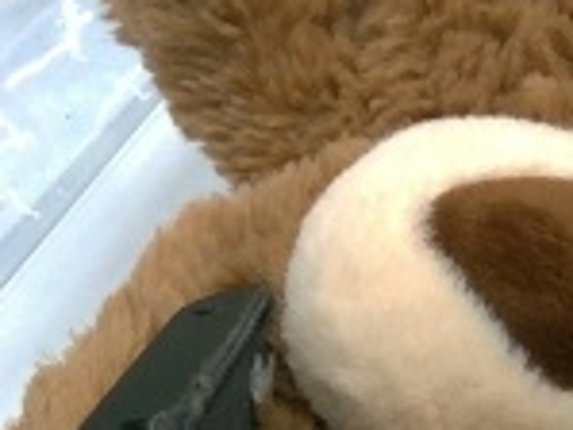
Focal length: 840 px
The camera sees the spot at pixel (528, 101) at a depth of 142 mm.
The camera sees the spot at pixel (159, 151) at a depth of 272 mm.
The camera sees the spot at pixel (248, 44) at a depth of 156 mm.
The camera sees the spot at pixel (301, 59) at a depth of 155 mm.
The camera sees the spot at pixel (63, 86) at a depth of 300 mm.
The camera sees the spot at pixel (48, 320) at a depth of 240 mm.
